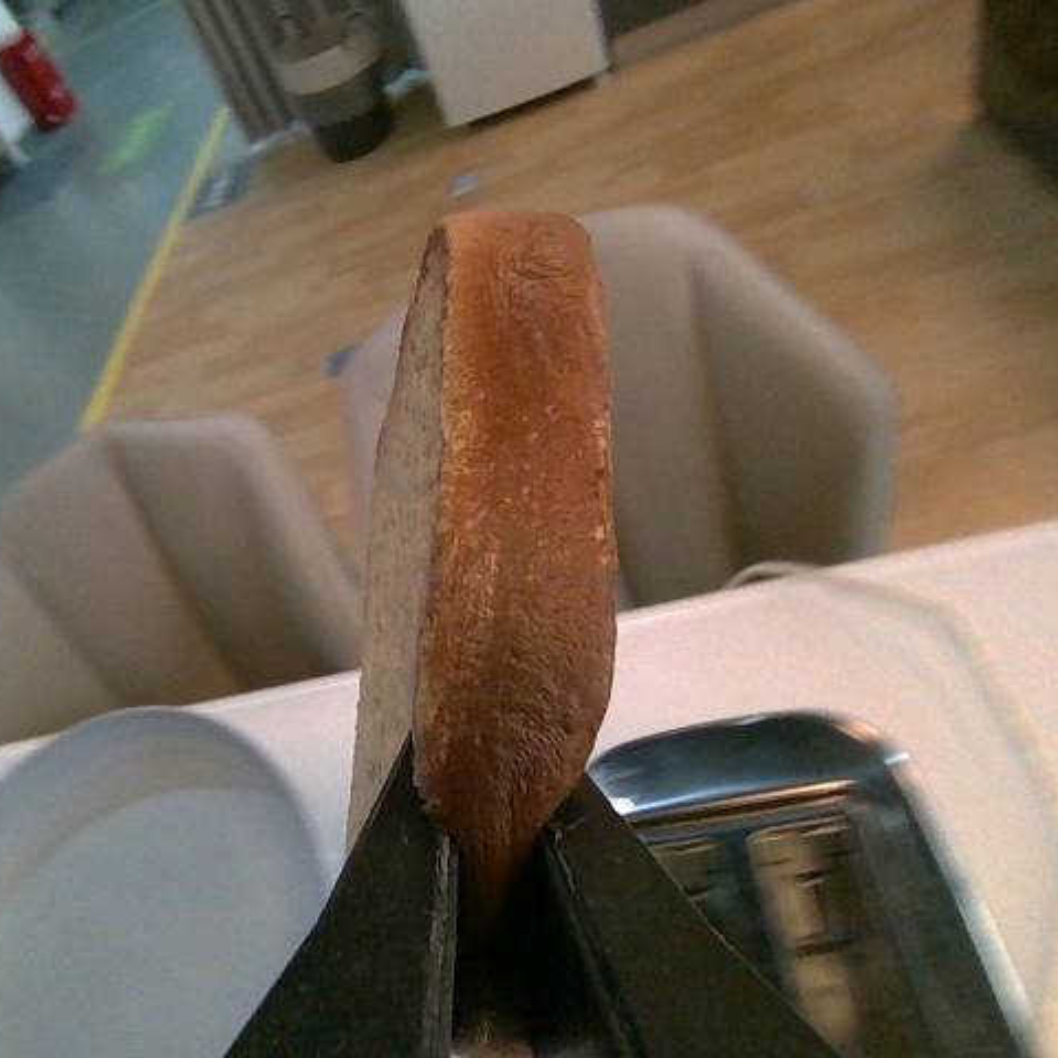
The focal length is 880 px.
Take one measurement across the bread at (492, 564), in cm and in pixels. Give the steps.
Actual size: about 7.7 cm
Edges: (469, 928), (516, 215)
Apparent size = sqrt((516 - 469)^2 + (928 - 215)^2) = 715 px
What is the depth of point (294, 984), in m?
0.061
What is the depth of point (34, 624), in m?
0.921
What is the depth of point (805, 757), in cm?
37.7
